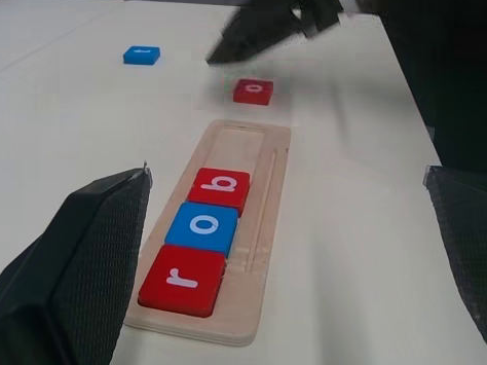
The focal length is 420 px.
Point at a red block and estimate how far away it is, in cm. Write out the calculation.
Location: (182, 281)
Endpoints: (148, 273), (219, 286)
Apparent size = sqrt((219 - 148)^2 + (286 - 273)^2) = 72 px
True size: about 3.0 cm
Distance = focal length * true size / apparent size = 420 * 3.0 / 72 = 17.5 cm
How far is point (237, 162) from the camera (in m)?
0.259
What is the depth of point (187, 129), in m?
0.311
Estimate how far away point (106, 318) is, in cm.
7.5
